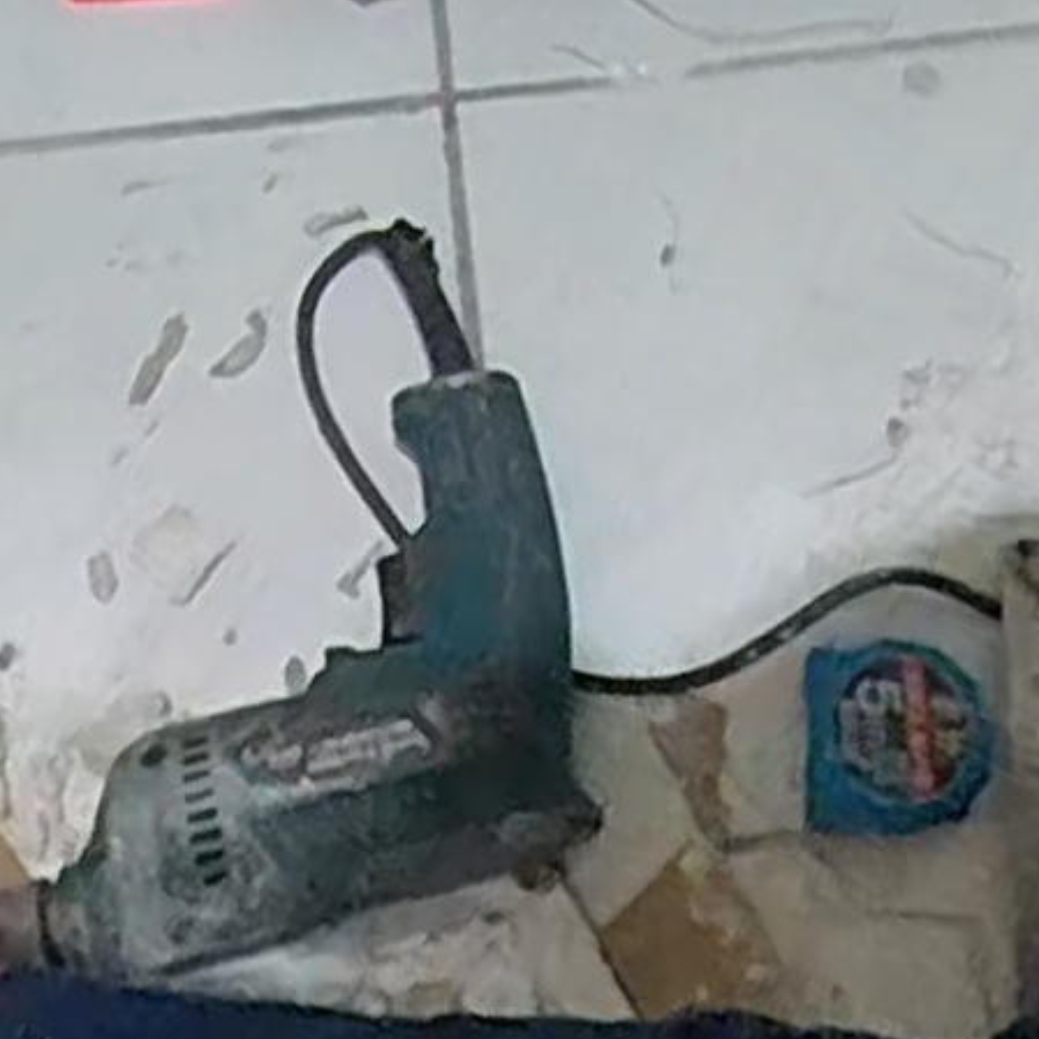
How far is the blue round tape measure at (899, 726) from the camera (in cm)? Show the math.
Edge pixels: (897, 639), (897, 838)
Actual size ≈ 6.5 cm
Size in the image = 838 − 639 = 199 px
Focal length ≈ 1660 px
Distance from the camera = focal length × actual size ÷ size in the image = 1660 × 6.5 ÷ 199 = 54.2 cm
